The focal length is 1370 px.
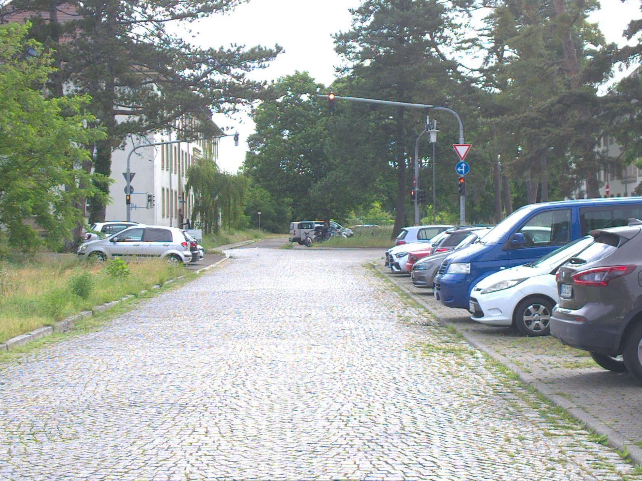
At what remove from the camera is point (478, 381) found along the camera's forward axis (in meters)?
14.2

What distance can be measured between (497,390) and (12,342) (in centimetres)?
712

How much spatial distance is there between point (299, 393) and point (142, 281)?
64.6ft

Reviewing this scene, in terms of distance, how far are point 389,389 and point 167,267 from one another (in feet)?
89.0

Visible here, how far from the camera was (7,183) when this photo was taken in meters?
42.0

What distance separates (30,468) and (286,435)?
2105 mm

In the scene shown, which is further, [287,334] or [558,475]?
[287,334]

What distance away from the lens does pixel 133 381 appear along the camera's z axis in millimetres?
13482

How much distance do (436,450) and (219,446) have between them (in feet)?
5.01

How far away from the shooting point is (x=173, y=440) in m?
9.95

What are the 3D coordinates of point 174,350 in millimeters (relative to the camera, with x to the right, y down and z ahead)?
(-1807, 1352, 16897)

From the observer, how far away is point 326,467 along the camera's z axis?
8.80 metres

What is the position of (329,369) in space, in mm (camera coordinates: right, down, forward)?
(88, 1357, 14507)

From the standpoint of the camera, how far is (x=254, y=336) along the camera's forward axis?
62.2ft

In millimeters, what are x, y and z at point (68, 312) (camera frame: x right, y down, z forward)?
(-4045, 1140, 21974)

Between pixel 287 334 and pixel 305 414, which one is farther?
pixel 287 334

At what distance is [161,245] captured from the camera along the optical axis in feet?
148

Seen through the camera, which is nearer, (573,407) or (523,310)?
(573,407)

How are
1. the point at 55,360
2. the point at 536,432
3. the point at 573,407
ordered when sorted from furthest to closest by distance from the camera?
the point at 55,360 → the point at 573,407 → the point at 536,432

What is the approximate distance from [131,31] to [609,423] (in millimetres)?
52136

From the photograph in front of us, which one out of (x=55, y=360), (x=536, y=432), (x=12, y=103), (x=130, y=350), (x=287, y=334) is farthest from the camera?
(x=12, y=103)

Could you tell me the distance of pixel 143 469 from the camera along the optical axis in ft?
28.2

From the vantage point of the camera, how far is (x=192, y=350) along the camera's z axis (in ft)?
55.7
